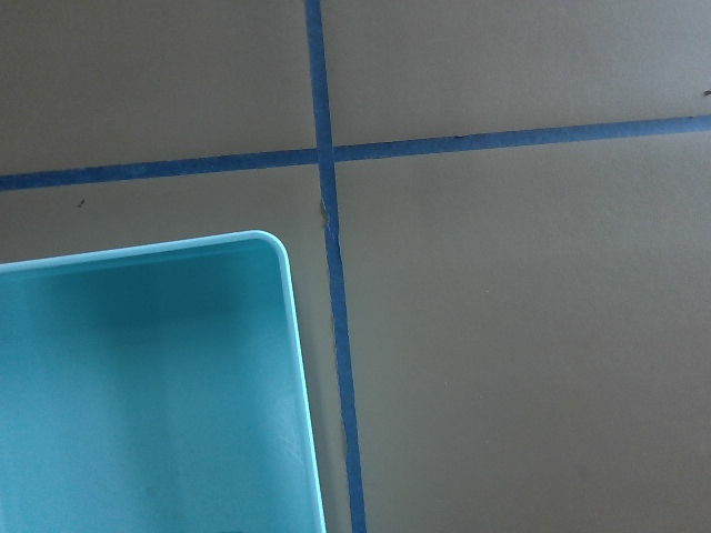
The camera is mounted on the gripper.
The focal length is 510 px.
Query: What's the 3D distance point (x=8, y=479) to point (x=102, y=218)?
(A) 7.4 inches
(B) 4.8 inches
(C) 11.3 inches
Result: A
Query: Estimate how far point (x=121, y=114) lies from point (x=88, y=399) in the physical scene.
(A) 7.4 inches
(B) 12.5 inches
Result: A
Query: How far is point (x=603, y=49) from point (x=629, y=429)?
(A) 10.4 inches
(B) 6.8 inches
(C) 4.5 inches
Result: A
